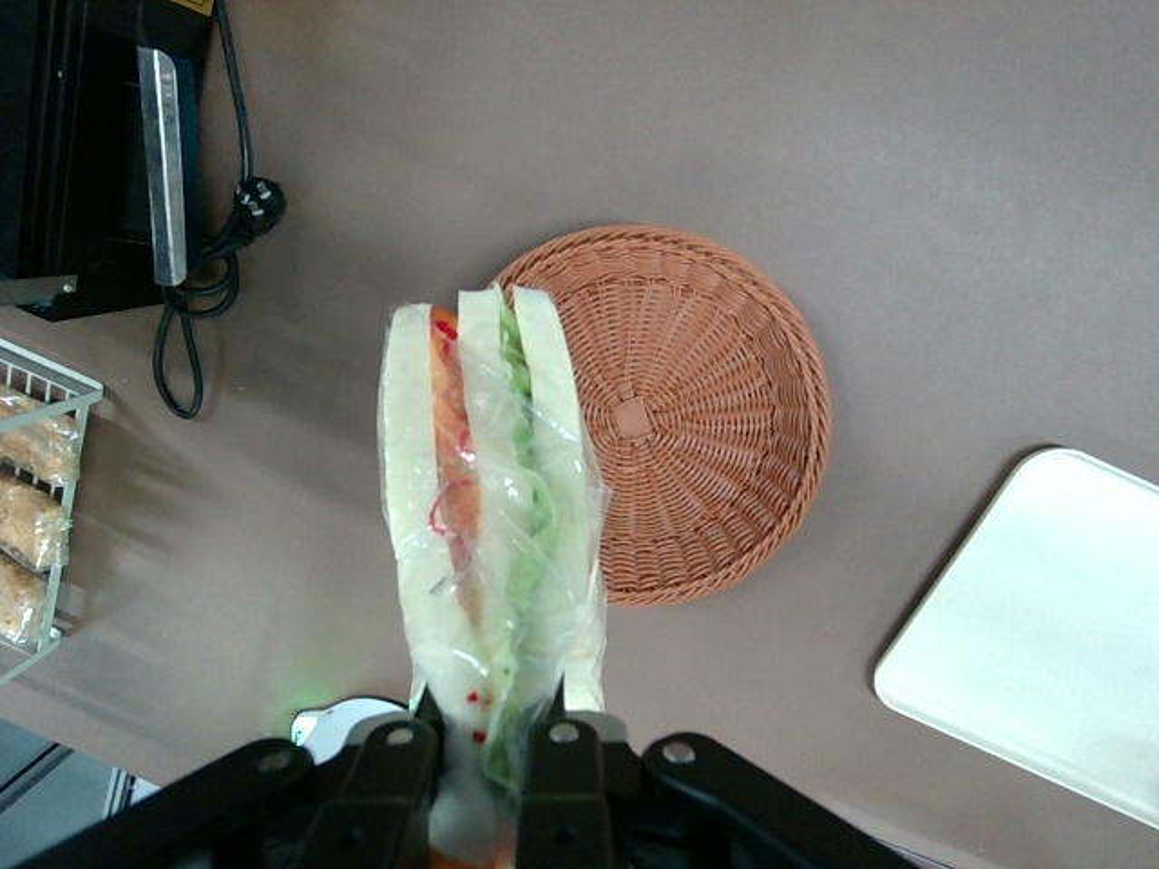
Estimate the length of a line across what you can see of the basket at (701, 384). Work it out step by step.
Actual size ≈ 27.6 cm
Edge pixels: (627, 227), (748, 572)
Size in the image = sqrt((748 - 627)^2 + (572 - 227)^2) = 366 px
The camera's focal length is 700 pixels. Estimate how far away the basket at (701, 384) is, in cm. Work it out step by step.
Distance from the camera = focal length * actual size / size in the image = 700 * 27.6 / 366 = 52.8 cm
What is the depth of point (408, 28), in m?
0.51
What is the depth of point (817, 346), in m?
0.54
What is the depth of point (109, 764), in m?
0.82
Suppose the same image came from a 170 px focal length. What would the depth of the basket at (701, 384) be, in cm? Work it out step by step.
Distance from the camera = focal length * actual size / size in the image = 170 * 27.6 / 366 = 12.8 cm
